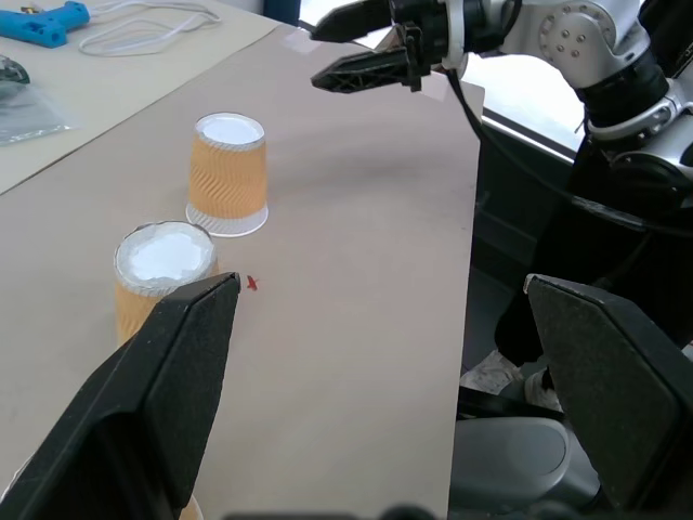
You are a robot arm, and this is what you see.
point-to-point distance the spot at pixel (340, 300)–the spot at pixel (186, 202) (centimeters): 16.4
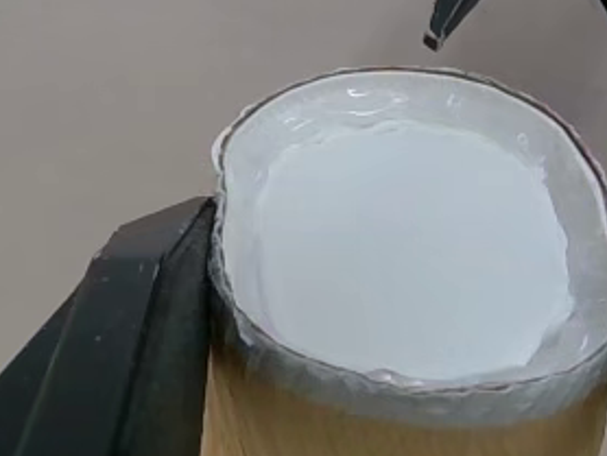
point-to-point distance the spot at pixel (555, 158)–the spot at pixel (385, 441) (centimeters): 4.4
